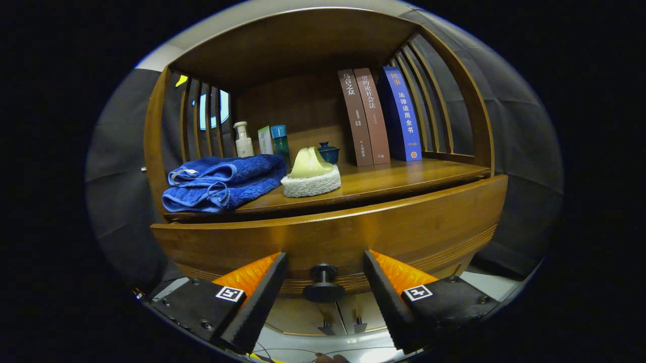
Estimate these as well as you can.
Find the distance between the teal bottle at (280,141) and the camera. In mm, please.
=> 368 millimeters.
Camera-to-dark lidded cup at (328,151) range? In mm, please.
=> 367 millimeters.
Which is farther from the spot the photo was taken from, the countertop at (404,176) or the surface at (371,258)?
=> The countertop at (404,176).
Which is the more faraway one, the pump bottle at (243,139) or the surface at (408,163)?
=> The pump bottle at (243,139).
